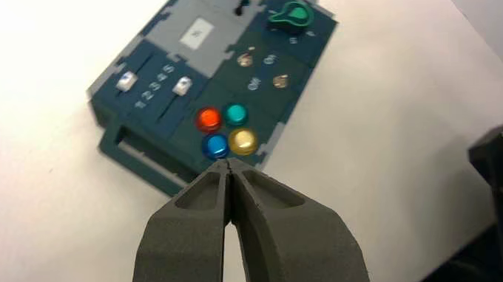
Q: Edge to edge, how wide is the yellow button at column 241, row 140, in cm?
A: 3.1 centimeters
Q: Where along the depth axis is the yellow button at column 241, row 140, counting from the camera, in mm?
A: 370 millimeters
